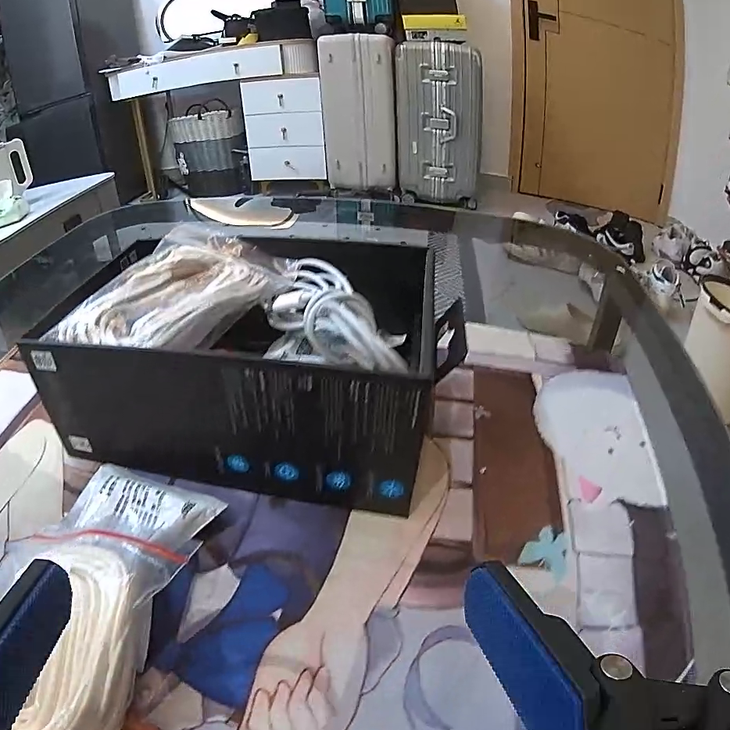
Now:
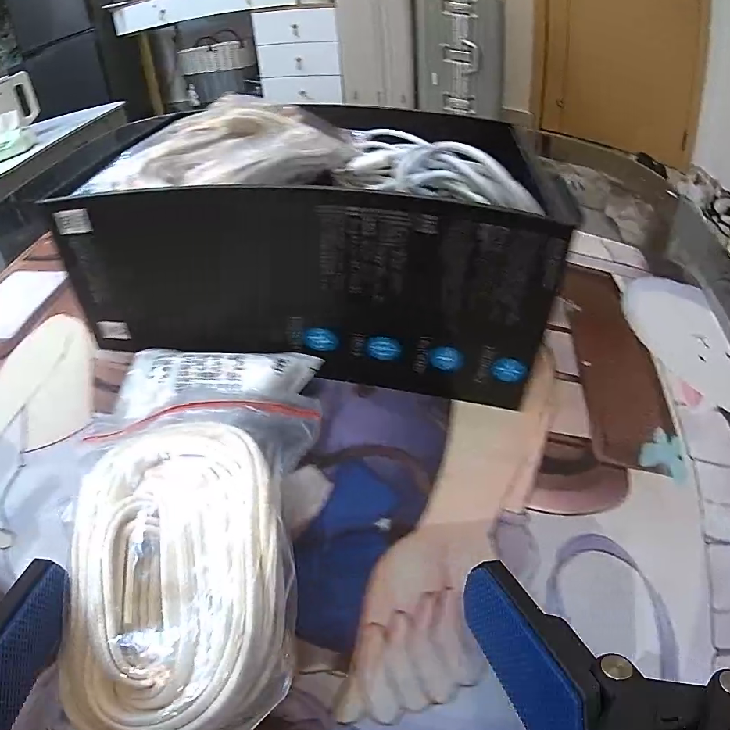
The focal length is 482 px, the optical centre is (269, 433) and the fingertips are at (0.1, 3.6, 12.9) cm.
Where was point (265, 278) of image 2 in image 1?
[191, 417]
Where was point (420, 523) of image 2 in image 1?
[307, 614]
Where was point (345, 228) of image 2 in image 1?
[244, 386]
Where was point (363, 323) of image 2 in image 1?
[268, 453]
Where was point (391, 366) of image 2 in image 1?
[295, 486]
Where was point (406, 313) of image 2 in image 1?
[301, 446]
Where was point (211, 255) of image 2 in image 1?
[149, 398]
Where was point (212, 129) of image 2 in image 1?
[157, 274]
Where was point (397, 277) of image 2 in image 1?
[290, 421]
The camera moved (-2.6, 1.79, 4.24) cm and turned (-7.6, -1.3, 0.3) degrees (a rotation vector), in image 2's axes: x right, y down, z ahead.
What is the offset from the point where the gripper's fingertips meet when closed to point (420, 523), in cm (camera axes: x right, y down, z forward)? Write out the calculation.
In image 1: (307, 614)
Lens distortion: small
With the camera's turn undone = (307, 614) rotated by (7.6, 1.3, -0.3) degrees = (317, 544)
Shift in x = 317 - 420 = -103 px
Pixels from centre = 317 - 269 = 48 px
Depth = (focal length * move right - pixels from centre * move ahead) / shift = (482 * (-2.6) - 48 * 4.24) / (-103) = (-1253.2 - 203.52) / (-103) = -1456.72 / (-103) = 14.1 cm
Right of the camera ~ 4.7 cm
Down from the camera ~ 2.8 cm
From the fingertips = (right, down, depth) - fingertips = (4.7, 2.8, 14.1) - (0.1, 3.6, 12.9) = (4.6, -0.8, 1.2) cm
Between the fingers? maybe
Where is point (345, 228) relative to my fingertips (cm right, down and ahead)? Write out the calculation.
In image 1: (244, 386)
Lens distortion: too large to triangulate
Depth by eye ~ 12.5 cm
Right of the camera ~ 2.1 cm
Down from the camera ~ -5.7 cm
From the fingertips = (right, down, depth) - fingertips = (2.1, -5.7, 12.5) - (0.1, 3.6, 12.9) = (2.0, -9.3, -0.4) cm
Between the fingers? no
